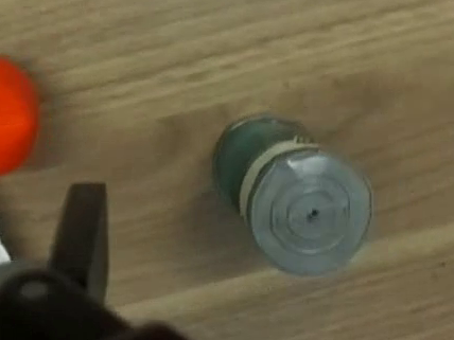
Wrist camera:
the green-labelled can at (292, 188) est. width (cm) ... 3.8
